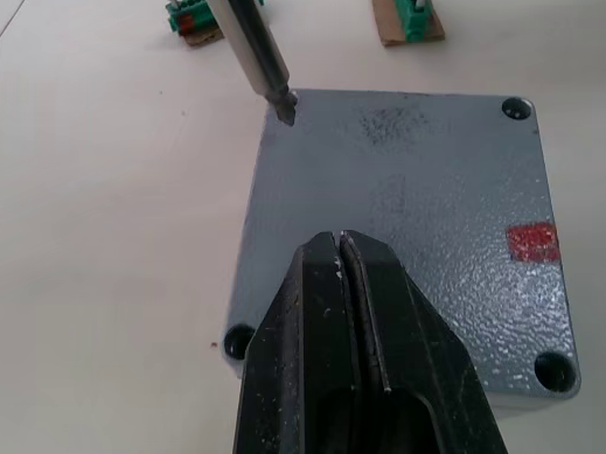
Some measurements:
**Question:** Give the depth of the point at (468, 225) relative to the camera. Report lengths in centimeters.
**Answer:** Its depth is about 10.6 cm.

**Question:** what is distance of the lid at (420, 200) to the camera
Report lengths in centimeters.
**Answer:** Estimated at 10.9 cm.

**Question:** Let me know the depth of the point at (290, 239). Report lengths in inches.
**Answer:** Estimated at 4.2 in.

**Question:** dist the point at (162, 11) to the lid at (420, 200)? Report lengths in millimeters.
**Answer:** It comes to 199 mm.

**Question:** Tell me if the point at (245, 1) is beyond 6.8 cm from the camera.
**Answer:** yes

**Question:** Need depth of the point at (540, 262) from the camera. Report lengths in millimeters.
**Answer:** About 100 mm from the camera.

